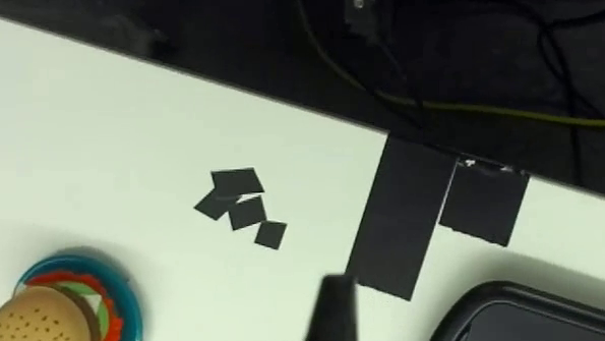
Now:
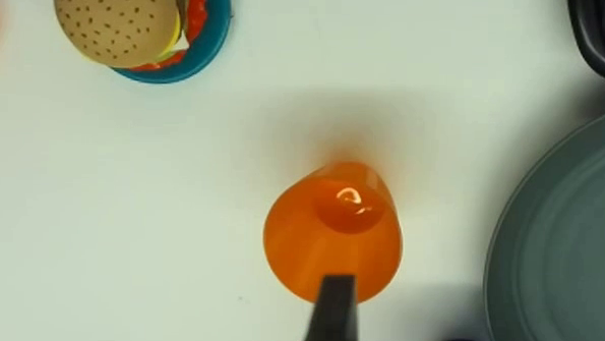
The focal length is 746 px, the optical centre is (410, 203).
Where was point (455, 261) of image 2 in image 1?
out of view
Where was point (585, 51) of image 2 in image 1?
out of view
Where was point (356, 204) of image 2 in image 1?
out of view
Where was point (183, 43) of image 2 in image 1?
out of view
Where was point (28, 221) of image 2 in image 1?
out of view
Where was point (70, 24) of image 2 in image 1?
out of view
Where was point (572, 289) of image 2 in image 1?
out of view
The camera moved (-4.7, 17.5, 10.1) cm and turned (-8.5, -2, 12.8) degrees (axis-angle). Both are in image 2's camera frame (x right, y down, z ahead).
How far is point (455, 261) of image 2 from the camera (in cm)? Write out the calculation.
Same point in image 1: out of view, so can't triangulate
Depth by eye ≈ 50.0 cm
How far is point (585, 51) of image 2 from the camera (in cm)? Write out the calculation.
Same point in image 1: out of view, so can't triangulate
Depth by eye ≈ 43.0 cm
